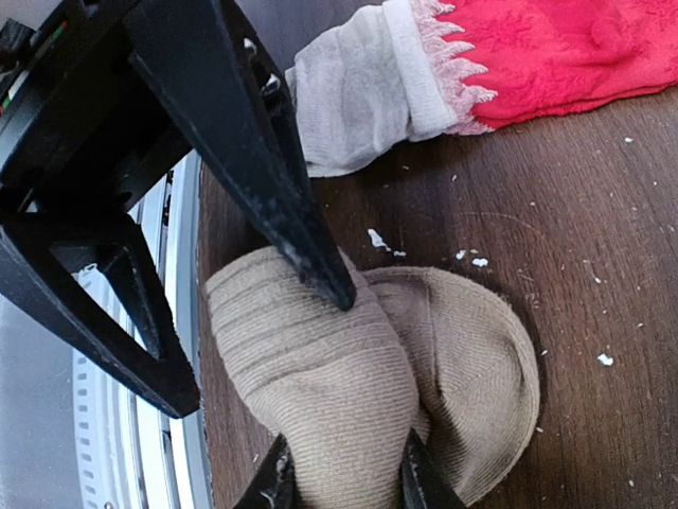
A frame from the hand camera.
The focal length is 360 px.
Which direction, right or left, do you sweep the red sock at (556, 57) to get it farther from the gripper, as the camera sees it?
right
Cutting away the image from the top down, is the red sock at (556, 57) gone before the light tan-brown ribbed fabric sock at (325, 375)?
yes
If I rotate the picture 270 degrees clockwise, is the gripper above or below the red sock at (556, 57)?
below
